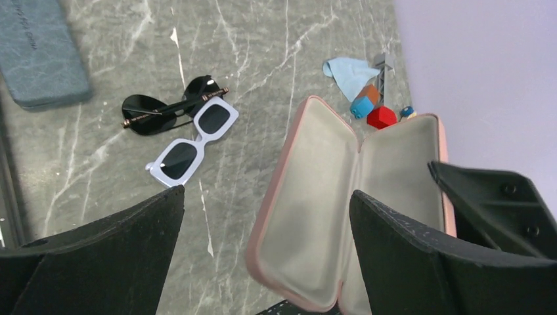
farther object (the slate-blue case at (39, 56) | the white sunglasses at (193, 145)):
white sunglasses
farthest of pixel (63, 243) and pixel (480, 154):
pixel (480, 154)
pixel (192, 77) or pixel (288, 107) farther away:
pixel (288, 107)
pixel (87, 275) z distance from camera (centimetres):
7.3
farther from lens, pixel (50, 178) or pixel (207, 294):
pixel (207, 294)
